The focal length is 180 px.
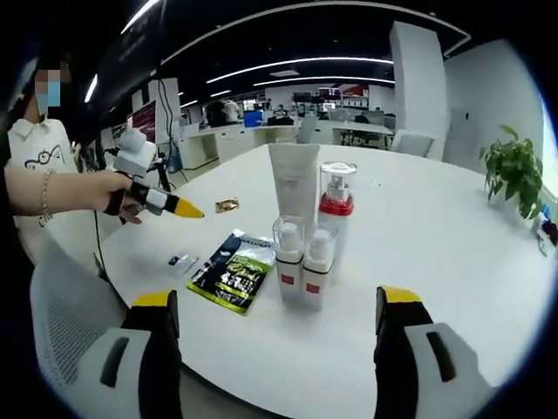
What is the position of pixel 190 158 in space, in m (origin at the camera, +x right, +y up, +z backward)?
(-1.770, 1.065, -3.413)

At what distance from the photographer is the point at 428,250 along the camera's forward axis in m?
0.262

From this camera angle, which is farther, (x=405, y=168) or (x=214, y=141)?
(x=214, y=141)

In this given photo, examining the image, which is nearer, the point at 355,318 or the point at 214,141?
the point at 355,318

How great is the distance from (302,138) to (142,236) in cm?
206.4

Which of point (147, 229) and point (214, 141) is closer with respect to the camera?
point (147, 229)

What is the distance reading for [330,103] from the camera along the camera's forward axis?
4454 mm

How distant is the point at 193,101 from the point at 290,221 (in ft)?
21.196

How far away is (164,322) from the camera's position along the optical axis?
2.45 inches

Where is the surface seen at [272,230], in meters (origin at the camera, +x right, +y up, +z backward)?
(-0.008, -0.041, -0.378)

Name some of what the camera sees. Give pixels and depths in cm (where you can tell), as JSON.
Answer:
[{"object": "tall white tube", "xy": [293, 185], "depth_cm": 21.4}, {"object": "round white table", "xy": [453, 262]}, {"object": "red-collared pump bottle", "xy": [336, 199], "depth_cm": 18.9}, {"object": "clear packet", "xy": [181, 259]}]

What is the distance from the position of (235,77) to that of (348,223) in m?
6.182

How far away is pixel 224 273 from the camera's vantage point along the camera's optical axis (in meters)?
0.279

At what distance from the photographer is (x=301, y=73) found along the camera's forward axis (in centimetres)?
477.5

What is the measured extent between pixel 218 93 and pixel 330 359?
6.517m

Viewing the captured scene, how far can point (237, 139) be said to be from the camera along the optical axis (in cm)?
275.1

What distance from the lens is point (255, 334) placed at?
0.624 feet

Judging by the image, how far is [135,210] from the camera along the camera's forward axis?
0.274 metres
